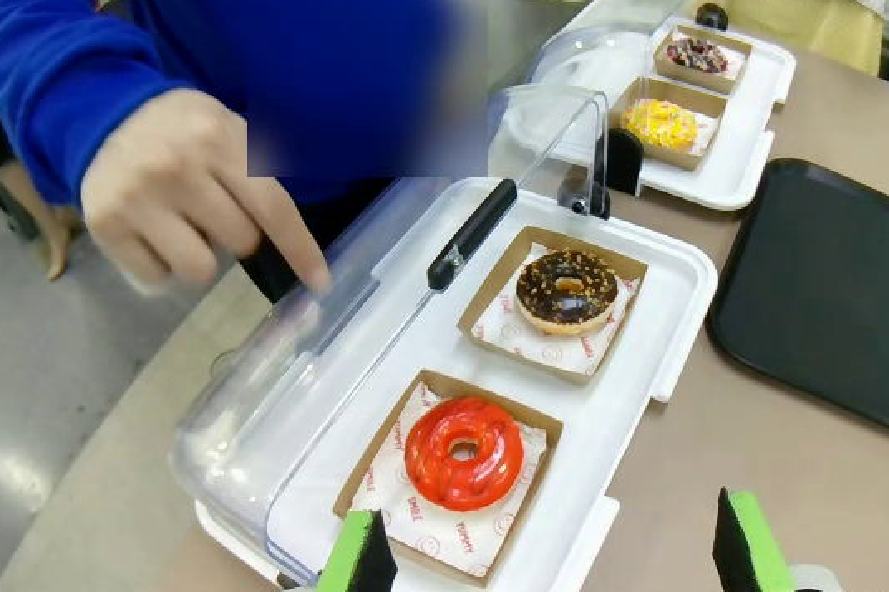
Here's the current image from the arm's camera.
Input: Toward the white tray at (725,183): must the donut at (456,483) shift left or right in the frame?
Output: Right
Input: The white tray at (725,183) is the target. Does the paper at (466,541) need to go farther from the camera or closer to it to reach it? Answer with one word.
Output: Farther
Input: Moving the paper at (466,541) toward the white tray at (725,183): is that a move to the left or to the right in this view?
Output: Right
Input: Is the paper at (466,541) located up or down from the white tray at (725,183), as seen in the picture?
Output: Down
